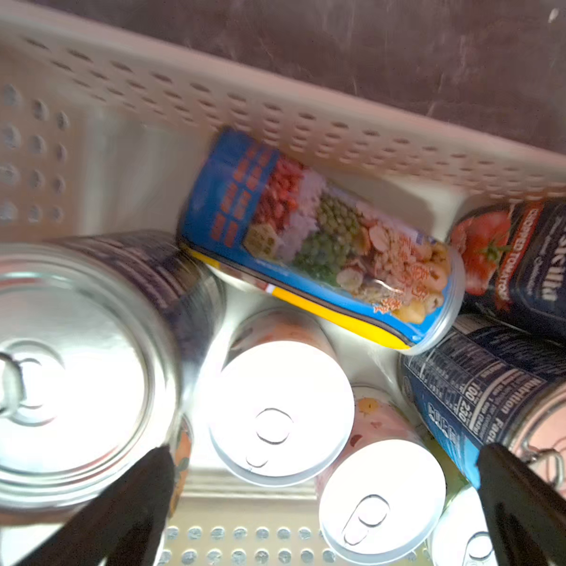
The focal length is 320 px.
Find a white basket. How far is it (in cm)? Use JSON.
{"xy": [6, 71], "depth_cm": 12.6}
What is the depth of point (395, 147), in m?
0.154
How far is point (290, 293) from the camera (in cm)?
15.7
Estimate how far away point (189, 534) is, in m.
0.204
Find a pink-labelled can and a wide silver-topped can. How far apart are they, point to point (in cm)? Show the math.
Pink-labelled can: pixel (380, 488), depth ≈ 17.4 cm
Wide silver-topped can: pixel (37, 345), depth ≈ 9.5 cm
Gap across the image ≈ 14.6 cm
Depth gap = 17.4 - 9.5 = 7.9 cm
Total distance = sqrt(gap across the image^2 + depth gap^2) = sqrt(14.6^2 + 7.9^2) = 16.6 cm
